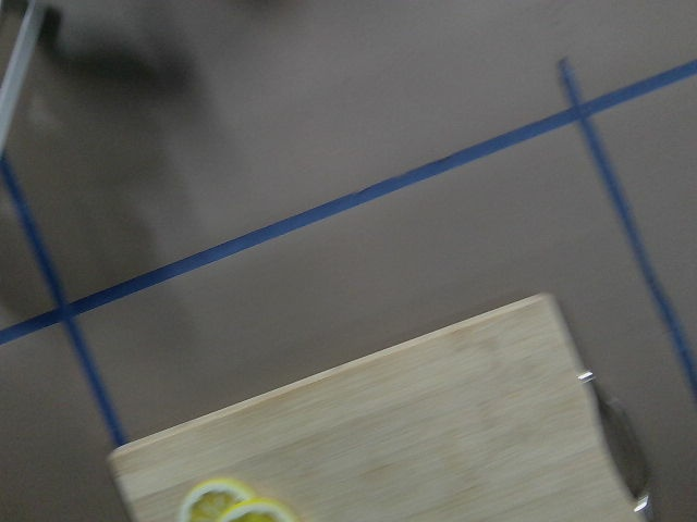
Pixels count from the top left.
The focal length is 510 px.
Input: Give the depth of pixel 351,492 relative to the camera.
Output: approximately 35.0 cm
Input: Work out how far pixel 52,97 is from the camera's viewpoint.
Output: approximately 37.2 cm
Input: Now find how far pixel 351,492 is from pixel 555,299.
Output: approximately 19.7 cm
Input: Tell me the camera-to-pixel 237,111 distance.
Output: approximately 36.7 cm
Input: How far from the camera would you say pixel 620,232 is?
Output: approximately 35.7 cm
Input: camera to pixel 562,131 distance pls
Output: approximately 35.8 cm
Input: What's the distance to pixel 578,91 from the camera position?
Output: approximately 35.7 cm
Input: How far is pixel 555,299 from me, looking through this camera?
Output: approximately 35.8 cm
